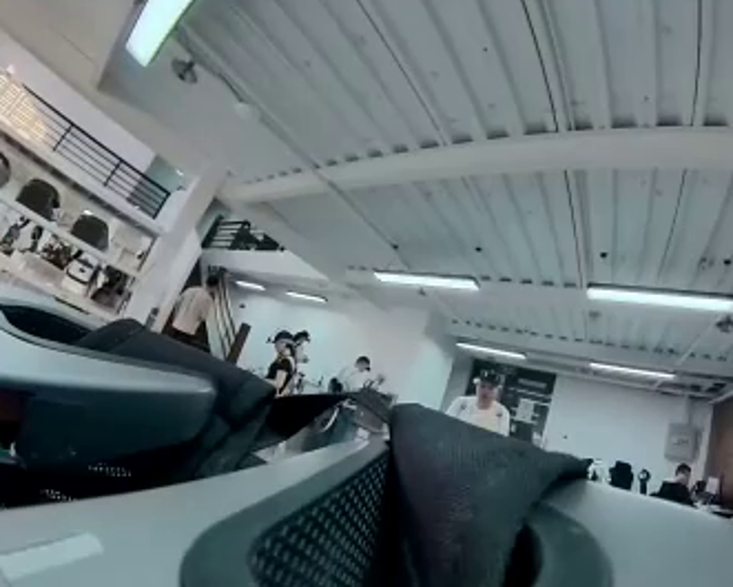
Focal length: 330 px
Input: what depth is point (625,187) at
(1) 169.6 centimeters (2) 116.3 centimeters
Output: (1) 169.6 centimeters
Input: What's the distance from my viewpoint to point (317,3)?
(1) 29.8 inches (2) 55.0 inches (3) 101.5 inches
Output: (2) 55.0 inches
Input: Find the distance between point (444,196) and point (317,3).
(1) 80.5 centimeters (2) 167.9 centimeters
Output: (2) 167.9 centimeters
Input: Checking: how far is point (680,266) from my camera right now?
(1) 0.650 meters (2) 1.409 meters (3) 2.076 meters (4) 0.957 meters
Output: (3) 2.076 meters
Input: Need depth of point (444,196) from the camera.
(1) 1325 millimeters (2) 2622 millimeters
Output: (2) 2622 millimeters
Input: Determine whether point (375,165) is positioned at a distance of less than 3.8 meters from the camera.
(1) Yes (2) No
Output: (1) Yes
